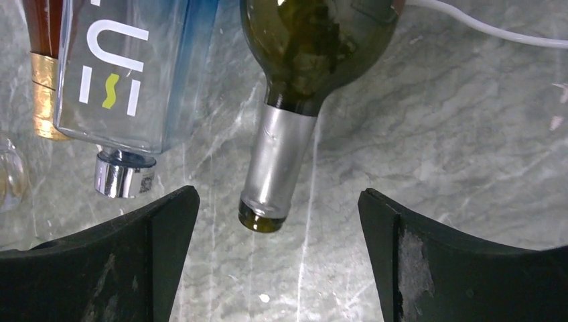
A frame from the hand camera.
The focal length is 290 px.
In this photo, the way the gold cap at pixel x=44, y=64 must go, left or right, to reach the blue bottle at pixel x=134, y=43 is right.
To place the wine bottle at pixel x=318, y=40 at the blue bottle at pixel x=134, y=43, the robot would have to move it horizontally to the left in the image.
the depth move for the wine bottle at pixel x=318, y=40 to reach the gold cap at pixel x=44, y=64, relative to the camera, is farther
